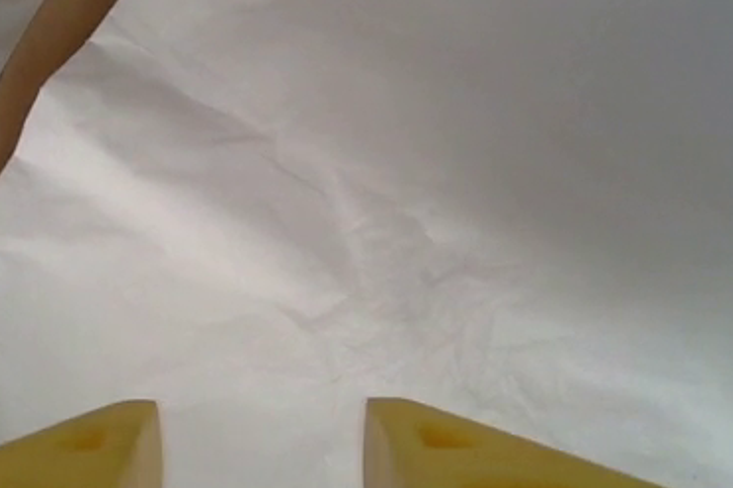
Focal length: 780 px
Is the napkin box at pixel <32, 66> positioned less than 20 cm from the arm's fingertips? Answer in JSON. -> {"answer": true}
